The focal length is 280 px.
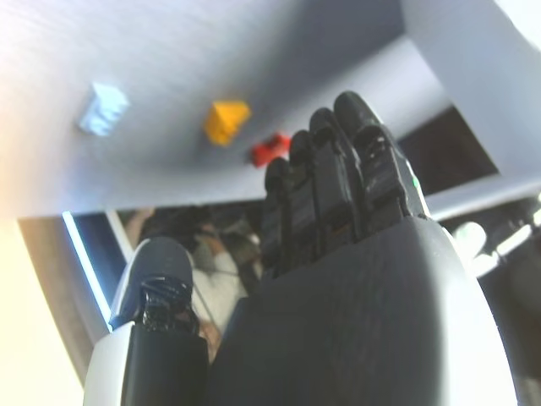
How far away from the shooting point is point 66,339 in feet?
1.353

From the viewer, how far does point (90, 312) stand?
17.83 inches

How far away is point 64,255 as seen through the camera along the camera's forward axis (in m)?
0.464

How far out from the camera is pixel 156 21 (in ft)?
0.467

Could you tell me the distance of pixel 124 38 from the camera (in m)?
0.143

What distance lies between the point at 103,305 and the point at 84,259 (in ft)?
0.292

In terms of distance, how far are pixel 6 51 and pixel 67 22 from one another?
0.100ft

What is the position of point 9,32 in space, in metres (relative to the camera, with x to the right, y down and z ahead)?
(-0.120, -0.079, 0.114)

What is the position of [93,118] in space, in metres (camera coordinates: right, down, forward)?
(-0.121, -0.060, 0.170)

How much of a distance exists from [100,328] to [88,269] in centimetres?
10.4

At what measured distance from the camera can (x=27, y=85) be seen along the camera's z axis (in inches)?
5.52

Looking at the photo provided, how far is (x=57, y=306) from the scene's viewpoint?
0.422m

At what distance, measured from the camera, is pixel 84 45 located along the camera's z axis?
0.445 ft

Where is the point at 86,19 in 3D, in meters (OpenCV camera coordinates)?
(-0.093, -0.091, 0.125)

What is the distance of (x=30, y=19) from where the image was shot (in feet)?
0.372
